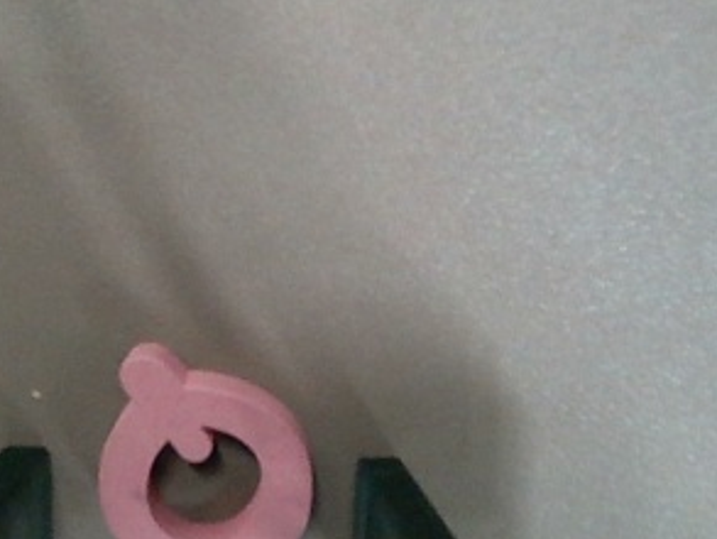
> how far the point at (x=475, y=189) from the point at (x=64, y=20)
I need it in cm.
6.6 cm
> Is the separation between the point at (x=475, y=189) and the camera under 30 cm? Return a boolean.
True
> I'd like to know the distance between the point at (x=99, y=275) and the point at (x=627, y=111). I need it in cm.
Estimated: 8.3 cm.
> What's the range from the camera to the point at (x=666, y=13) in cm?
Maybe 13.9 cm.
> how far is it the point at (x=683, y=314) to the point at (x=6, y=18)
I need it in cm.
Approximately 11.1 cm.
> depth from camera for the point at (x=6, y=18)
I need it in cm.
Looks like 13.3 cm.
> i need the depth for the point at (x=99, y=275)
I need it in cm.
14.3 cm.
